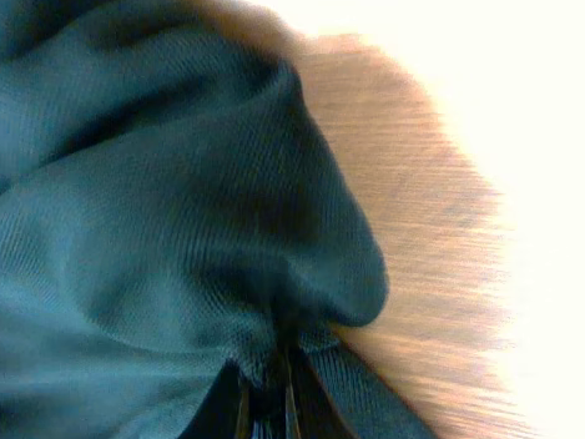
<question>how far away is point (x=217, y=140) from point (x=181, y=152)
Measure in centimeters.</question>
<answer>Somewhere around 0.9 centimeters.</answer>
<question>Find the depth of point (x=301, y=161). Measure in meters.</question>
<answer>It's 0.090 meters away.</answer>
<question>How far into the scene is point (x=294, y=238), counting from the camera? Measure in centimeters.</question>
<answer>Roughly 9.1 centimeters from the viewpoint.</answer>
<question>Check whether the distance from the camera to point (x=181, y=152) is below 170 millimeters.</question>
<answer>yes</answer>
